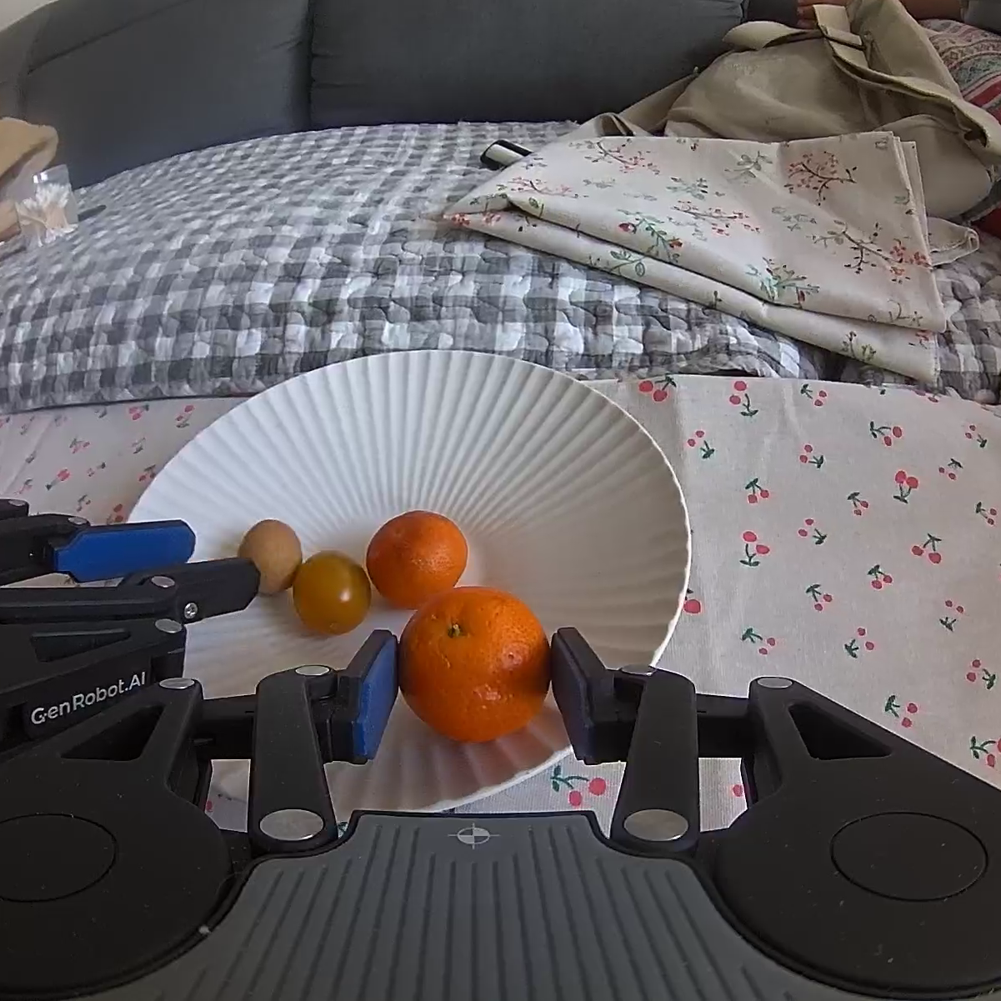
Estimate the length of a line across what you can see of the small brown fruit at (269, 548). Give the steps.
True size ≈ 2.6 cm
Endpoints: (255, 524), (290, 585)
Size in the image = √((290 − 255)² + (585 − 524)²) = 70 px
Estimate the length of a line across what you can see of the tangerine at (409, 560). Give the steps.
True size ≈ 3.7 cm
Endpoints: (371, 582), (461, 532)
Size in the image = √((461 − 371)² + (582 − 532)²) = 103 px
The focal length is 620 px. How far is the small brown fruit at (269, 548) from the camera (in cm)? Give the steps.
Distance from the camera = focal length × true size / size in the image = 620 × 2.6 / 70 = 23.0 cm
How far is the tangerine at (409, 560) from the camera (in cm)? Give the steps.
Distance from the camera = focal length × true size / size in the image = 620 × 3.7 / 103 = 22.3 cm
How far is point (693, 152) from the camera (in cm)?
41.4
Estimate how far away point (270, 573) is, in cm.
21.7
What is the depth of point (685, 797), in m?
0.062
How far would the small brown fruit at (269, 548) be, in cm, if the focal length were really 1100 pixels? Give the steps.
Distance from the camera = focal length × true size / size in the image = 1100 × 2.6 / 70 = 40.9 cm
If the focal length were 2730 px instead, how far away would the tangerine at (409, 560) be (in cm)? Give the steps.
Distance from the camera = focal length × true size / size in the image = 2730 × 3.7 / 103 = 98.1 cm
